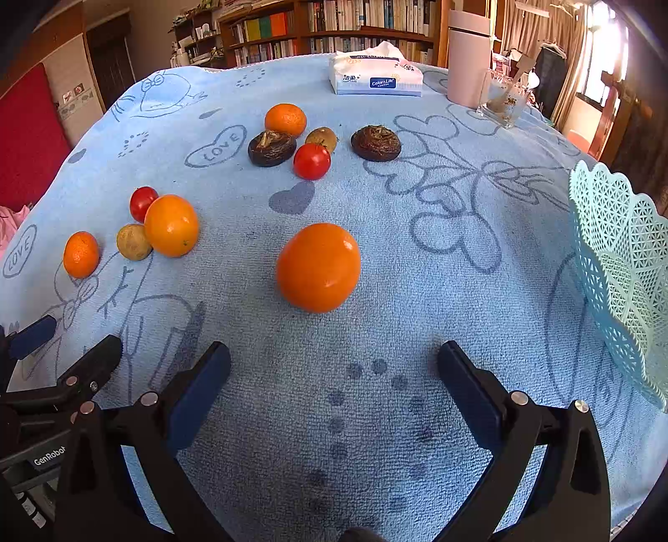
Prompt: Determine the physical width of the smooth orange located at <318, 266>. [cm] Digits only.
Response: 3.6

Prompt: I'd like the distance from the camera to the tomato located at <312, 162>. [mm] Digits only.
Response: 167

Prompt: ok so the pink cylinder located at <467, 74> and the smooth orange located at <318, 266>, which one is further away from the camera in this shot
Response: pink cylinder

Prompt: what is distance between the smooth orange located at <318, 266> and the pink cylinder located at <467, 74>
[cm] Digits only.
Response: 37.0

